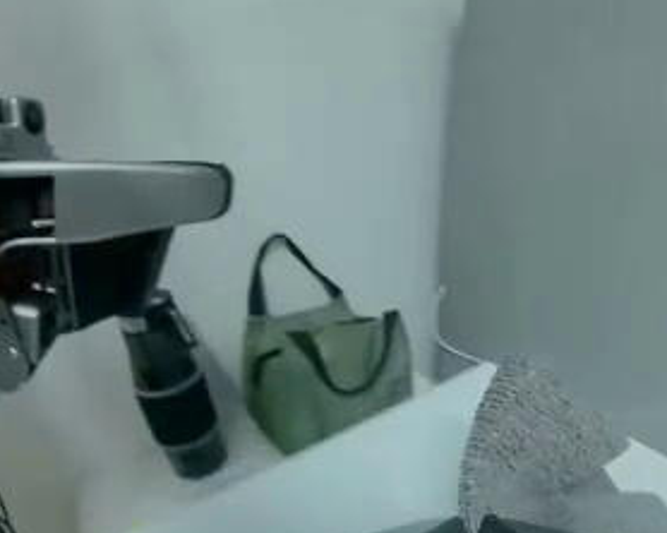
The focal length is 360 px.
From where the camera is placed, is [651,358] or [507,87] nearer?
[651,358]

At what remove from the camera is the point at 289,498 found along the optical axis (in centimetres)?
15.7

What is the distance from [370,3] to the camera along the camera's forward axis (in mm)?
572

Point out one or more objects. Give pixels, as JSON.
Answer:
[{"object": "cloth", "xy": [526, 428]}]

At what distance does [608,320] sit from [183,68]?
27.00 inches

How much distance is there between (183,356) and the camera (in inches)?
18.47

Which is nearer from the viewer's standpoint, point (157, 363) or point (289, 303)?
point (157, 363)

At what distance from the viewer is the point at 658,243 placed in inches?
13.12

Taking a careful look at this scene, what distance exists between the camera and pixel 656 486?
0.361 feet

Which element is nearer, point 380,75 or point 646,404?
point 646,404

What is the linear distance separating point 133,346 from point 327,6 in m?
0.553

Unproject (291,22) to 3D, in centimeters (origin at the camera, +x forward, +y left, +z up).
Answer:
(53.8, 8.4, 36.6)

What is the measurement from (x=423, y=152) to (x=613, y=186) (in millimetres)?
377

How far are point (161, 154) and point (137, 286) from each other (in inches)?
15.25

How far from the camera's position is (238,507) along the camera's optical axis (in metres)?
0.154

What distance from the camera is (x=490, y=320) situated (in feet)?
1.901

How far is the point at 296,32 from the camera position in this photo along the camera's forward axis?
1.785 feet

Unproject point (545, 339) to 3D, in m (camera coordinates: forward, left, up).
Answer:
(0.492, -0.326, -0.111)
